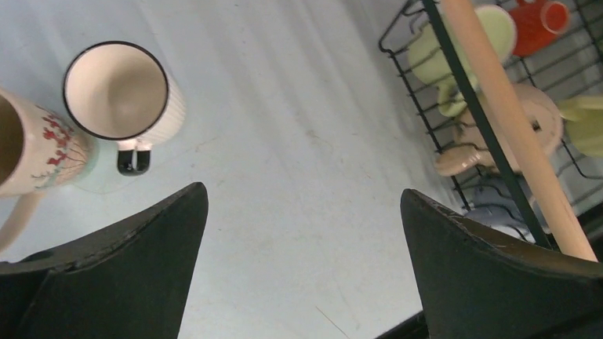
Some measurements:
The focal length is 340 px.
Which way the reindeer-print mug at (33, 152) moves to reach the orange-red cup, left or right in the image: right.
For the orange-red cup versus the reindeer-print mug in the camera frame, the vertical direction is up.
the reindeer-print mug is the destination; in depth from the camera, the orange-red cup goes closer
